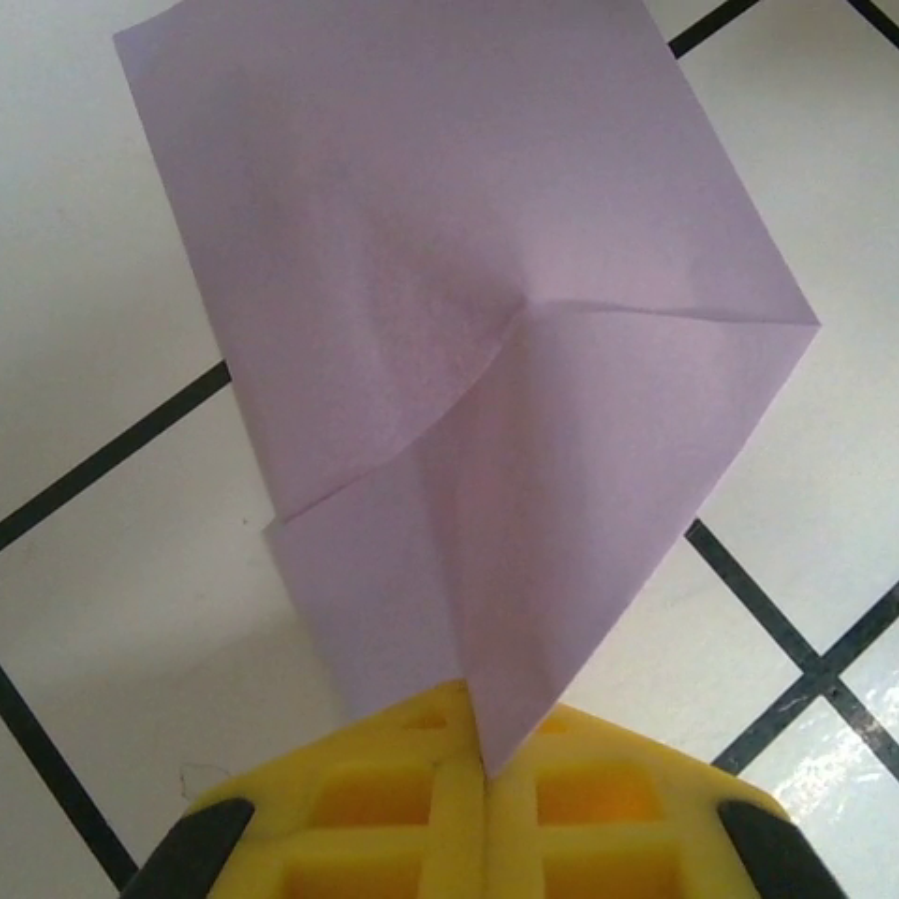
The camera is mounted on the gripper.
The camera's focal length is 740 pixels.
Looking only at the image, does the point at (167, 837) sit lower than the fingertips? Yes.
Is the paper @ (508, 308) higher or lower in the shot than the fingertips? In the shot, the paper @ (508, 308) appears higher than the fingertips.
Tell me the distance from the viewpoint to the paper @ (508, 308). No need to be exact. I'd estimate 0.13 metres.
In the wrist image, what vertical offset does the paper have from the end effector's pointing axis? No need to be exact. The paper is 0.04 metres up.
